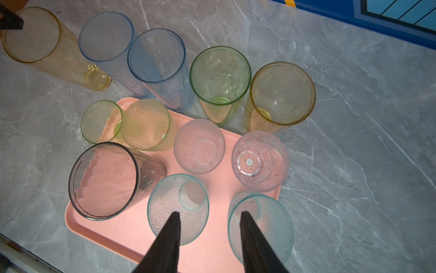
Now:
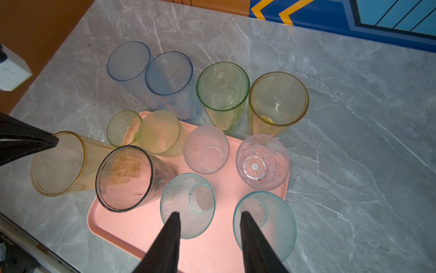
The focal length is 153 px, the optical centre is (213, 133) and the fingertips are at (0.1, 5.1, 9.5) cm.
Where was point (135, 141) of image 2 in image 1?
[117, 135]
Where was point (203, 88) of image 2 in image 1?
[196, 75]
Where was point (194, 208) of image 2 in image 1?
[185, 204]
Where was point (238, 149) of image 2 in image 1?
[235, 145]
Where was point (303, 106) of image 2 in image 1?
[309, 103]
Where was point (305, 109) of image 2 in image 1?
[311, 107]
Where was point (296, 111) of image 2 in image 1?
[300, 108]
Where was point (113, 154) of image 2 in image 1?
[89, 152]
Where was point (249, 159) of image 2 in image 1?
[244, 154]
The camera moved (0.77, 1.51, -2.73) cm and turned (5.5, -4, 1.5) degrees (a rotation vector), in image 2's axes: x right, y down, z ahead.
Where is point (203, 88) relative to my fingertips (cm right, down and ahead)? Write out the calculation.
Same point in image 1: (196, 75)
Lens distortion: small
Without the rotation = (196, 75) rotated by (-5.5, 4, -1.5) degrees = (206, 92)
Parallax in y = 92 - 88 = 4 px, too small to triangulate
Depth by eye ≈ 25.2 cm
Right of the camera ≈ -1.7 cm
Down from the camera ≈ -6.9 cm
Offset = (right, down, depth) - fingertips = (-1.7, -6.9, 25.2) - (0.1, 5.1, 9.5) = (-1.8, -12.0, 15.7) cm
Would the fingertips close on that exact spot? no
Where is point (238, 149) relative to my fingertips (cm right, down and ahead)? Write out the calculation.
Same point in image 1: (235, 145)
Lens distortion: small, but non-square pixels can throw off triangulation
Depth by eye ≈ 25.2 cm
Right of the camera ≈ 4.2 cm
Down from the camera ≈ 2.5 cm
Offset = (right, down, depth) - fingertips = (4.2, 2.5, 25.2) - (0.1, 5.1, 9.5) = (4.1, -2.6, 15.7) cm
Would the fingertips close on that exact spot? no
